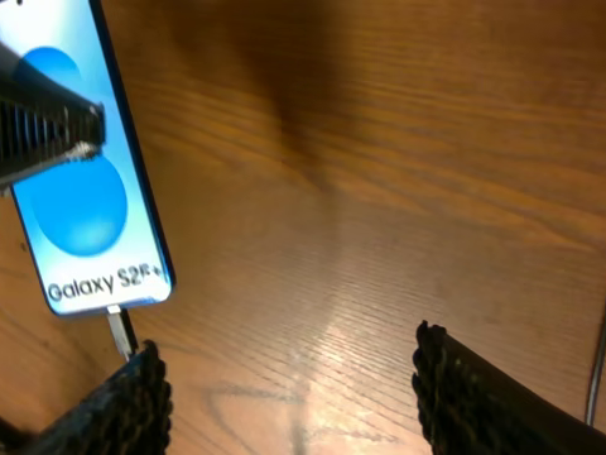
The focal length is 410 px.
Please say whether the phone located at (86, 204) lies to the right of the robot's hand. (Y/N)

N

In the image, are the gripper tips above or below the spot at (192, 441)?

above

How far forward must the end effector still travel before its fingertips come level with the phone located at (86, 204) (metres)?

0.107

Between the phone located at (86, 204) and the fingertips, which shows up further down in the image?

the fingertips

